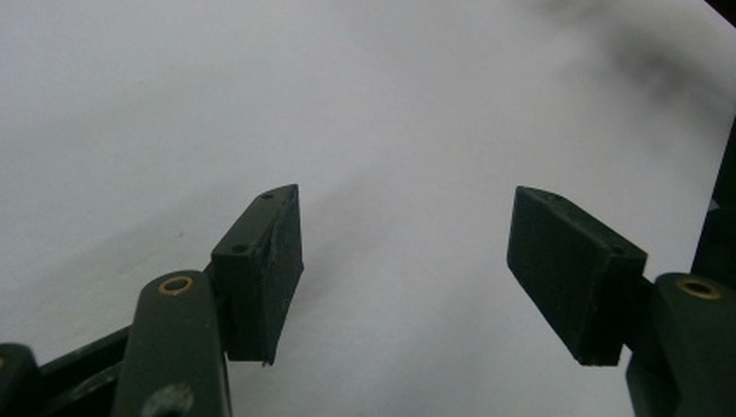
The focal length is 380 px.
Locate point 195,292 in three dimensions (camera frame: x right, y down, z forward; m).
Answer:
(-0.030, 0.015, 0.065)

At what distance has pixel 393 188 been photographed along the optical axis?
0.554ft

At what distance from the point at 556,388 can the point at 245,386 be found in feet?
0.410

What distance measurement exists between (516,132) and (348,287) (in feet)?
0.456

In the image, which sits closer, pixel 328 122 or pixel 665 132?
pixel 328 122

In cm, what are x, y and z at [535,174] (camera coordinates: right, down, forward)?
(9.3, -1.8, 20.6)

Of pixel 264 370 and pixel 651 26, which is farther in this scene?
pixel 651 26

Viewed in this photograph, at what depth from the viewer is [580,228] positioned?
77mm

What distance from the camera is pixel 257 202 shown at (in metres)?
0.091

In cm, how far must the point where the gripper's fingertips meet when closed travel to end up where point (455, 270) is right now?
6.1

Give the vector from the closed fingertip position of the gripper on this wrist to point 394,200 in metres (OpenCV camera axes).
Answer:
(0.002, -0.010, 0.054)

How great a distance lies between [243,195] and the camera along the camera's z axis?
0.144 metres

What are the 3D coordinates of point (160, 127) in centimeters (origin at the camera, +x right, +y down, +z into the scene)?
(-7.9, -3.1, 14.3)

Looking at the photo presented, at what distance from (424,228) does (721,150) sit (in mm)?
291

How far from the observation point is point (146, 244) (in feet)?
0.410

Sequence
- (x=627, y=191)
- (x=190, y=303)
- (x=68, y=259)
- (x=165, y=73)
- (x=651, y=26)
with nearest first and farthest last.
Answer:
(x=190, y=303), (x=68, y=259), (x=165, y=73), (x=627, y=191), (x=651, y=26)

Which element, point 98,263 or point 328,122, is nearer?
point 98,263

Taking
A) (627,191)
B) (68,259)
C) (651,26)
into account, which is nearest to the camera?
(68,259)

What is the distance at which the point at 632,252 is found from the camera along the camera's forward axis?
0.227 ft

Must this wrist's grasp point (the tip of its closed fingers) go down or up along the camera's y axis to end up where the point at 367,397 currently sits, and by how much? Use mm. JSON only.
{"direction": "down", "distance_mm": 59}

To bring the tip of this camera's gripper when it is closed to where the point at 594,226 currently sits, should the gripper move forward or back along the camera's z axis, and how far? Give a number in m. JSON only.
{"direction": "back", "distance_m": 0.034}

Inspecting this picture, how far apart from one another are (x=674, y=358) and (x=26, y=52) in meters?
0.206

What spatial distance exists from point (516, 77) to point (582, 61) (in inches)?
3.10

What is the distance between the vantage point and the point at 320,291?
139mm

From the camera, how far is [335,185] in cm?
16.0

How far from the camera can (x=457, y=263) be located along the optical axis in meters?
0.164

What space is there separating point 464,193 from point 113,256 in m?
0.145
